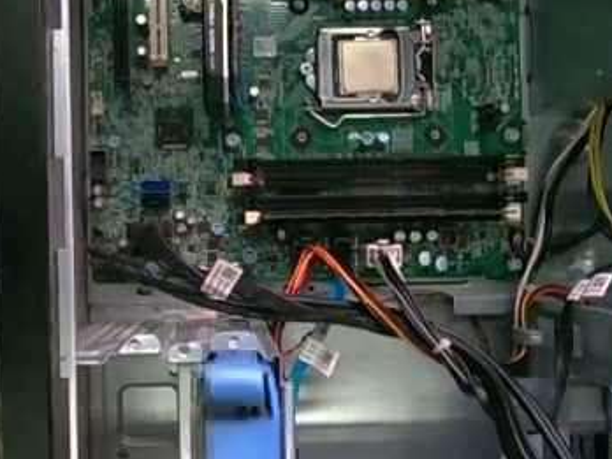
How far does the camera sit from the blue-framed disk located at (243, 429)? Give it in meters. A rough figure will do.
about 0.23 meters
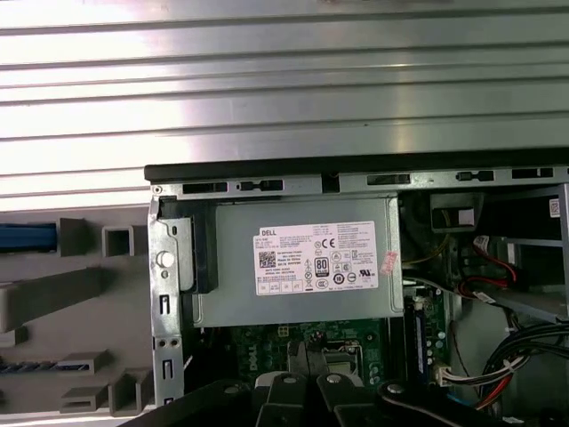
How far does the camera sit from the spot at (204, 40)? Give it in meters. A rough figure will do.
about 0.38 meters
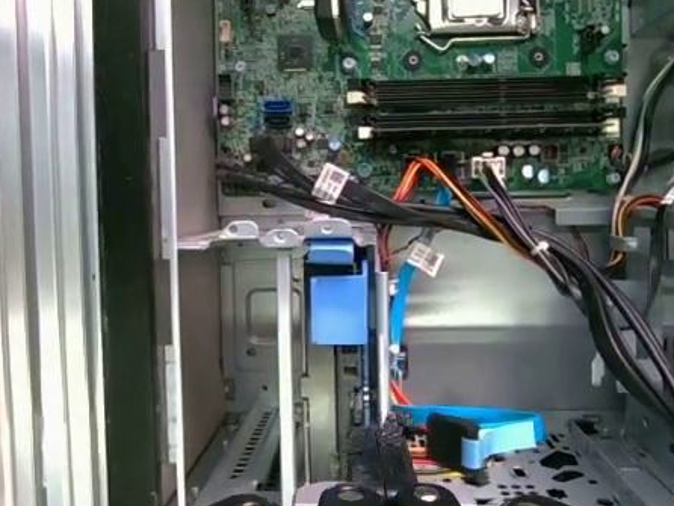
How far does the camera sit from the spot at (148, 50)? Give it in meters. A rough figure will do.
about 0.21 meters
